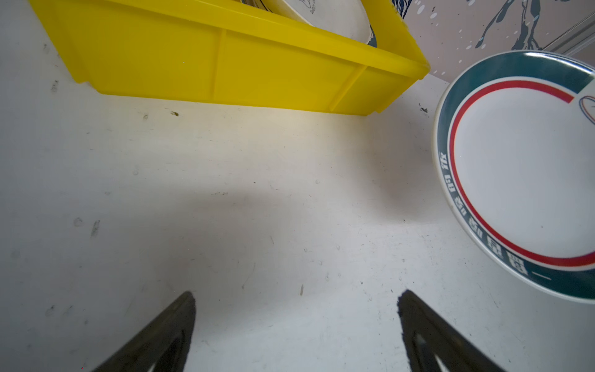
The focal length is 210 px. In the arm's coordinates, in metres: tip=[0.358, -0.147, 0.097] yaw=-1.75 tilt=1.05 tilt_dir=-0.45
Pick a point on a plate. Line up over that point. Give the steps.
Plate: at (513, 146)
Where the gripper would land: (248, 306)
Gap right in the picture ~ 0.190 m
Gap up in the picture ~ 0.112 m
Picture right, in the arm's axes = (cos(yaw), sin(yaw)) = (cos(-1.75), sin(-1.75)) = (-0.178, -0.984)
Picture up, in the arm's axes = (-sin(yaw), cos(yaw)) = (0.984, -0.178)
Move = gap right * picture right + gap up * picture up = 0.190 * (-0.178, -0.984) + 0.112 * (0.984, -0.178) = (0.076, -0.207) m
Target = tip + move = (0.358, -0.147) + (0.076, -0.207) = (0.434, -0.354) m
Distance to move = sqrt(0.076**2 + (-0.207)**2) = 0.221 m
Lined up before the move (within 0.02 m)? 0.221 >= 0.02, so no
